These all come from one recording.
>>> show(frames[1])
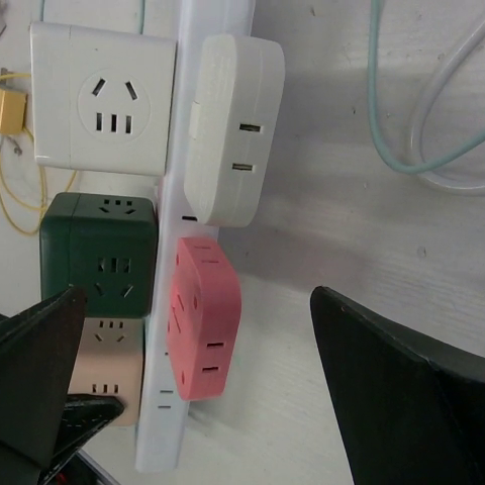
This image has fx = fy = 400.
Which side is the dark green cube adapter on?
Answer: Left
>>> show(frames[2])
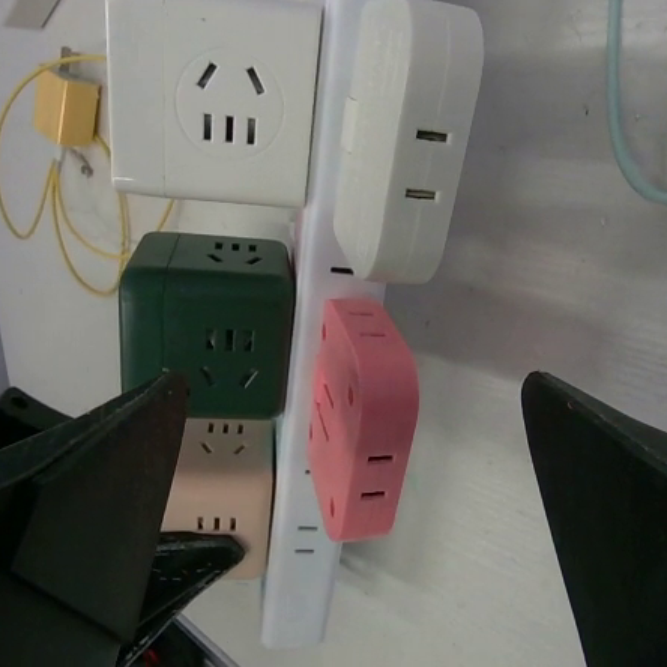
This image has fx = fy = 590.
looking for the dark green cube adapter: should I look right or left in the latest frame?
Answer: Left
